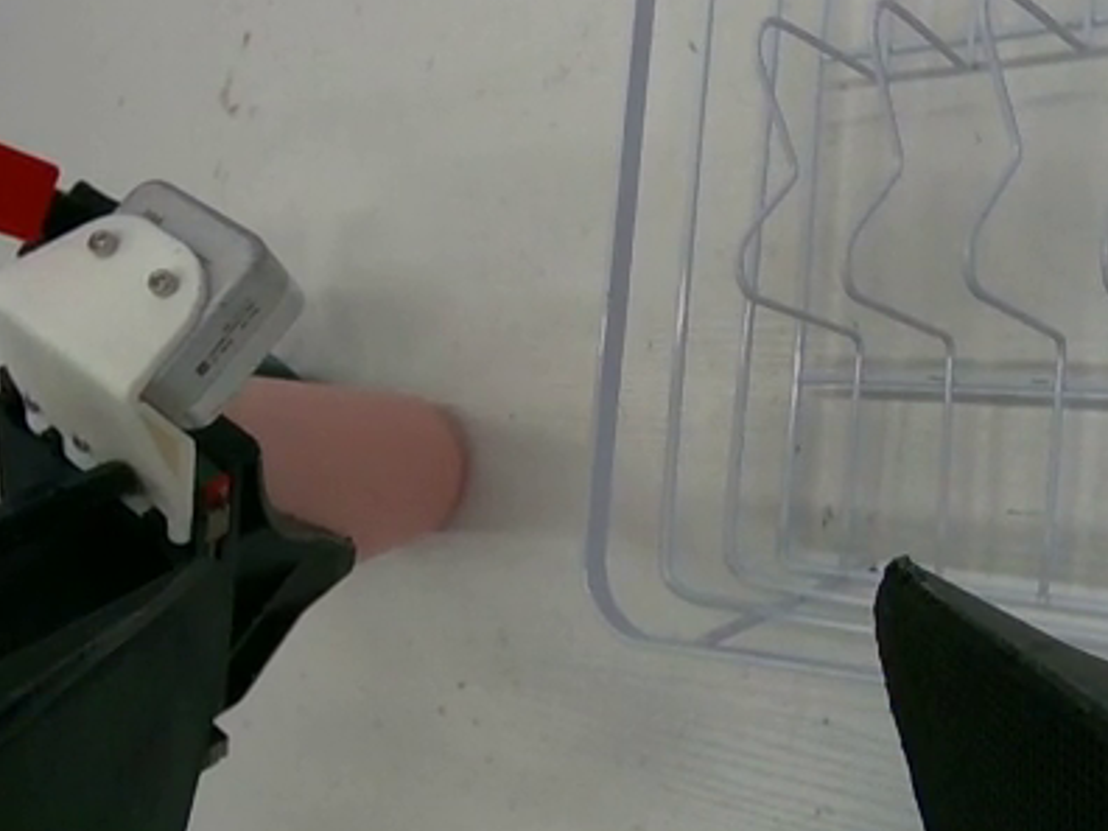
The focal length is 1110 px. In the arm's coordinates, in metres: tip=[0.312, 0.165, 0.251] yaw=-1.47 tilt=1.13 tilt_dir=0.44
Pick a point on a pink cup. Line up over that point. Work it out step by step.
Pink cup: pixel (367, 465)
Where the gripper would land: (990, 568)
Gap right in the image ≈ -0.187 m
Gap up in the image ≈ 0.036 m
Image right, in the arm's axes = (cos(yaw), sin(yaw)) = (cos(-1.47), sin(-1.47)) = (0.101, -0.995)
Image up, in the arm's axes = (-sin(yaw), cos(yaw)) = (0.995, 0.101)
Move = gap right × image right + gap up × image up = -0.187 × (0.101, -0.995) + 0.036 × (0.995, 0.101) = (0.017, 0.190) m
Target = tip + move = (0.312, 0.165) + (0.017, 0.190) = (0.329, 0.355) m
Length of the move = √(0.017² + 0.190²) = 0.191 m
Lined up before the move (within 0.02 m)? 0.191 ≥ 0.02, so no
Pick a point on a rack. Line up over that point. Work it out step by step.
Rack: pixel (1045, 23)
Where the gripper would land: (990, 568)
Gap right in the image ≈ 0.028 m
Gap up in the image ≈ 0.170 m
Image right, in the arm's axes = (cos(yaw), sin(yaw)) = (cos(-1.47), sin(-1.47)) = (0.101, -0.995)
Image up, in the arm's axes = (-sin(yaw), cos(yaw)) = (0.995, 0.101)
Move = gap right × image right + gap up × image up = 0.028 × (0.101, -0.995) + 0.170 × (0.995, 0.101) = (0.172, -0.011) m
Target = tip + move = (0.312, 0.165) + (0.172, -0.011) = (0.484, 0.154) m
Length of the move = √(0.172² + (-0.011)²) = 0.172 m
Lined up before the move (within 0.02 m)? 0.172 ≥ 0.02, so no
